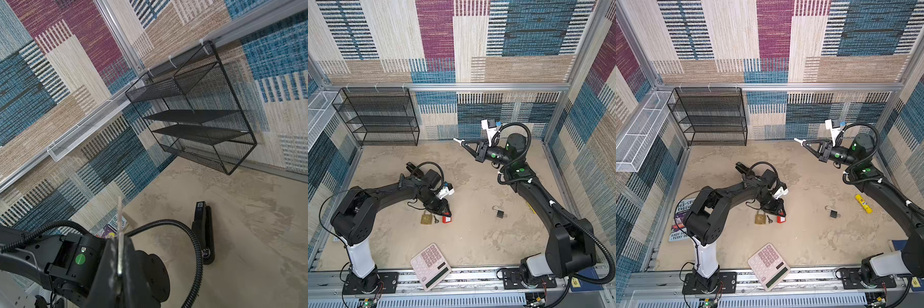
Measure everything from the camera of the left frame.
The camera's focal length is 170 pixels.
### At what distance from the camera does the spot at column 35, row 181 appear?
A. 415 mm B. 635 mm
B. 635 mm

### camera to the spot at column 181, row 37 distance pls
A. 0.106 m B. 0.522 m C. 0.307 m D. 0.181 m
B. 0.522 m

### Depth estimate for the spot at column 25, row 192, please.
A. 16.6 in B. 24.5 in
B. 24.5 in

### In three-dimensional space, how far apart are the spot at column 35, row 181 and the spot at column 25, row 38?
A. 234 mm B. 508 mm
B. 508 mm

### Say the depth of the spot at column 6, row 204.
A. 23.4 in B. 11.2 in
A. 23.4 in

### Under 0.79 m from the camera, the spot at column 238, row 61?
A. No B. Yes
B. Yes

